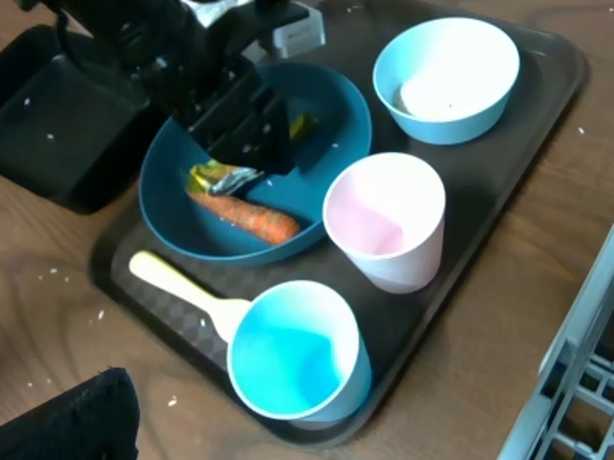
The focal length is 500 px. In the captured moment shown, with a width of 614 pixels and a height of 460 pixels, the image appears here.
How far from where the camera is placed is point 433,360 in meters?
0.333

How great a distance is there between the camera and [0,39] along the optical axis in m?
0.758

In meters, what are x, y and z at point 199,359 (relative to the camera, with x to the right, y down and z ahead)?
(-0.079, 0.097, 0.389)

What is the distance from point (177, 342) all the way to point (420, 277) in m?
0.197

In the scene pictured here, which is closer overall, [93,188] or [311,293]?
[311,293]

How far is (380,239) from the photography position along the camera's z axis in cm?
35.5

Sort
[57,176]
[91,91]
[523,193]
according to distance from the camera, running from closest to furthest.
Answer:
[523,193] < [57,176] < [91,91]

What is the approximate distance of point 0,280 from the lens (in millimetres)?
506

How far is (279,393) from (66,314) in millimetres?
241

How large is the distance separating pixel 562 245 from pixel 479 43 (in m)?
0.191

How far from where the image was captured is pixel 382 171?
0.325 metres

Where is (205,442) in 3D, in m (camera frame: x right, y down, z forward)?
(-0.069, 0.148, 0.359)

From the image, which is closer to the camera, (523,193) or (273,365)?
(273,365)

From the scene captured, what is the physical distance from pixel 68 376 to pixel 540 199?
1.308 feet

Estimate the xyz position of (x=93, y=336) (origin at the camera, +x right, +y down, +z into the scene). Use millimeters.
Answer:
(-174, 88, 438)

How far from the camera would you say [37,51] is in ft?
2.197

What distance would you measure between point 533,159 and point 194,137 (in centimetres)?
26.0

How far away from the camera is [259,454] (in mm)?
342

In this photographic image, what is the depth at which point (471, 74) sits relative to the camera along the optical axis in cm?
42.7

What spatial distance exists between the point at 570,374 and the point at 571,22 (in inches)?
14.03

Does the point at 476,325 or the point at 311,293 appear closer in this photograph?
the point at 311,293

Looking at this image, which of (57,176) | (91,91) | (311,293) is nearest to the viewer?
(311,293)

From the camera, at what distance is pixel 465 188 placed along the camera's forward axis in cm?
39.0
